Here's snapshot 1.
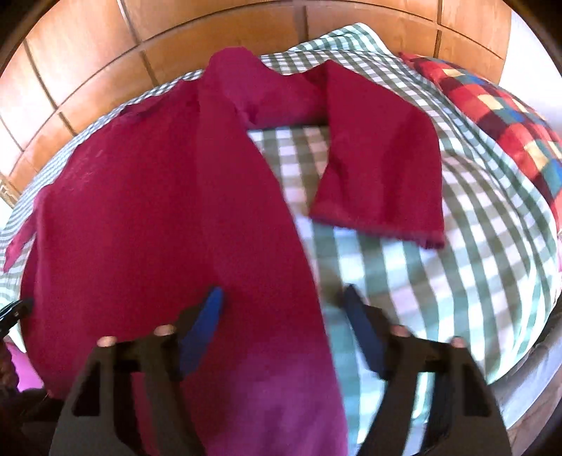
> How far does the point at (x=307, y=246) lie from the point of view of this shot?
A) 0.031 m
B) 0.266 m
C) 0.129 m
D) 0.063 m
C) 0.129 m
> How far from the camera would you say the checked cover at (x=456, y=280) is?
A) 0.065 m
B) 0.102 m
B) 0.102 m
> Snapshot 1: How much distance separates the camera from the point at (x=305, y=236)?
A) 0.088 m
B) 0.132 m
B) 0.132 m
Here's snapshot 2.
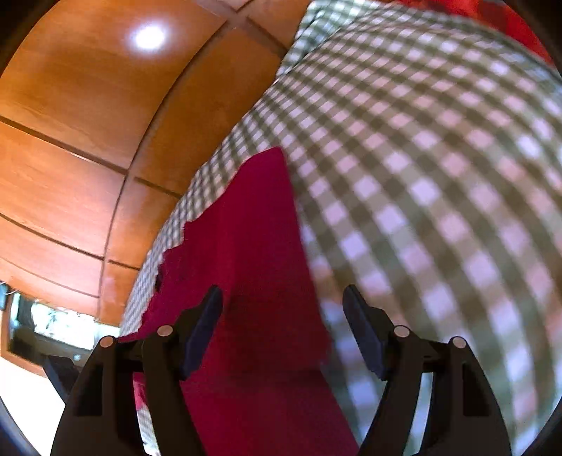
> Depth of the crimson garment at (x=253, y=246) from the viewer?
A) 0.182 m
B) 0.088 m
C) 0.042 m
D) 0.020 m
A) 0.182 m
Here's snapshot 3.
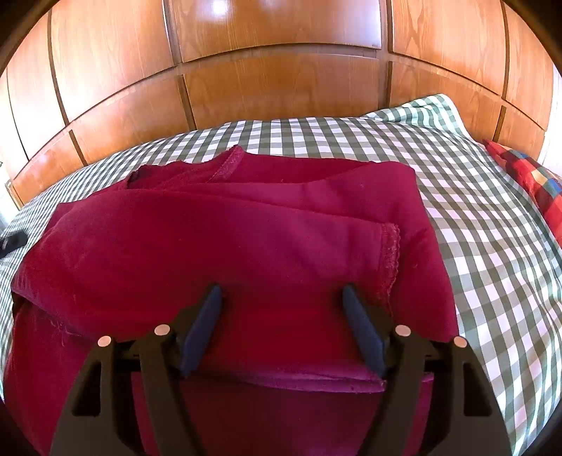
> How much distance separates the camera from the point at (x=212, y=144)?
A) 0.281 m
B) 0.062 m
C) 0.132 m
A) 0.281 m
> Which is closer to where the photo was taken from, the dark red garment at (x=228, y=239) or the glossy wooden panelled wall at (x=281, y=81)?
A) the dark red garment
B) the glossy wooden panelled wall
A) the dark red garment
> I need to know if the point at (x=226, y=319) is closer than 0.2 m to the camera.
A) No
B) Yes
B) Yes
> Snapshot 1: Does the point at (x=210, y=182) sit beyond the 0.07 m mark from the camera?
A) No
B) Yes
B) Yes
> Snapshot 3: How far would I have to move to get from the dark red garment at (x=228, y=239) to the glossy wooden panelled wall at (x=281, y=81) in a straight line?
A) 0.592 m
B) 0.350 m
B) 0.350 m
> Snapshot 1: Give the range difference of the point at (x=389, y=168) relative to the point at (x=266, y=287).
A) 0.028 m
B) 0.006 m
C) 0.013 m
A) 0.028 m
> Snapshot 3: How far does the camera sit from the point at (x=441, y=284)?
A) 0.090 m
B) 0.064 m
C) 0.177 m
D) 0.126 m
A) 0.090 m
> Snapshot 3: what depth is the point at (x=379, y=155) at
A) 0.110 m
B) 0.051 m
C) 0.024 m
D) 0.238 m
D) 0.238 m
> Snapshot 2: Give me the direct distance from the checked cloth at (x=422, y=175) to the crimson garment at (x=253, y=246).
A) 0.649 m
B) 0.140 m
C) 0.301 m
B) 0.140 m
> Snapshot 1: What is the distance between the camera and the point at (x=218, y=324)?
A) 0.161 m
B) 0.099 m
B) 0.099 m
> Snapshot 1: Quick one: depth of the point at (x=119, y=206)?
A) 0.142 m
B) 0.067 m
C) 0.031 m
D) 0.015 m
A) 0.142 m
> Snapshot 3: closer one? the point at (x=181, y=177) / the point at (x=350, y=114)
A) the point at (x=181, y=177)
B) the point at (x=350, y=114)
A) the point at (x=181, y=177)
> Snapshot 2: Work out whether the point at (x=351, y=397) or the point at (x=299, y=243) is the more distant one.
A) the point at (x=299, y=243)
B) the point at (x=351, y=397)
A) the point at (x=299, y=243)
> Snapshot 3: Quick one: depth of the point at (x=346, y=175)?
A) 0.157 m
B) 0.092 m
A) 0.157 m
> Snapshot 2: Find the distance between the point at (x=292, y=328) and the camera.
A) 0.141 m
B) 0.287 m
A) 0.141 m
